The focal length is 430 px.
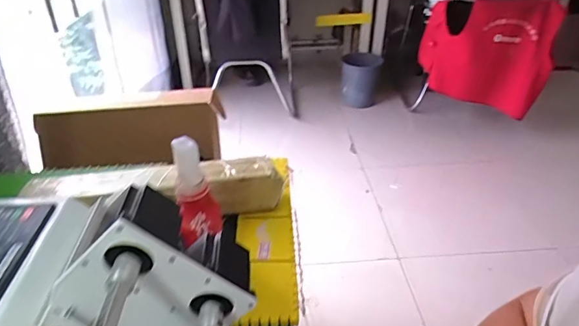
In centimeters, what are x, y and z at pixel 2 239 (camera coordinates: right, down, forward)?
(-28.1, 7.5, 42.2)

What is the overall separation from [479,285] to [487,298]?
56mm

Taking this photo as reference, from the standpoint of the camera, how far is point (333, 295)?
154.3 centimetres

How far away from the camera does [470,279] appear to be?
1.67 m

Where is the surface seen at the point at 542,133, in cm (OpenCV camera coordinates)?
(141.7, -16.8, 242.0)

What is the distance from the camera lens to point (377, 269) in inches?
62.86

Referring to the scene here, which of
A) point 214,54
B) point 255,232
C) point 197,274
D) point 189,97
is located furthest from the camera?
point 214,54

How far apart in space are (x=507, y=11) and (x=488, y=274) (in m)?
1.44

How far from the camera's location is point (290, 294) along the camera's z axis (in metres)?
0.52

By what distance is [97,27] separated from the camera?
2.49m

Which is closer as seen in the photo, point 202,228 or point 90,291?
point 90,291

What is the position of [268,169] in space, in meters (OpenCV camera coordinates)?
(-0.031, 0.010, 0.635)

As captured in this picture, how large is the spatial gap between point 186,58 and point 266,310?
2516mm

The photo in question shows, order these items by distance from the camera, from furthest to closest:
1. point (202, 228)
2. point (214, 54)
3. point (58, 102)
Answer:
1. point (214, 54)
2. point (58, 102)
3. point (202, 228)

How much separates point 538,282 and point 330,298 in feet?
2.67

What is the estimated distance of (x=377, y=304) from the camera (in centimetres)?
154.1

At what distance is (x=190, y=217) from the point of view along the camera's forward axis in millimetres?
540

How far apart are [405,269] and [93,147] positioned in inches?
47.40

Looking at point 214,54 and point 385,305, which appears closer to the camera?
point 385,305

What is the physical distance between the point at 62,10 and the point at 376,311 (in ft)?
5.60

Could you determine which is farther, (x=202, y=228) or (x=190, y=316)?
(x=202, y=228)

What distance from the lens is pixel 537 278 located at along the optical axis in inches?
64.96

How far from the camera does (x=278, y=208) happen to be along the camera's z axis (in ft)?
2.14
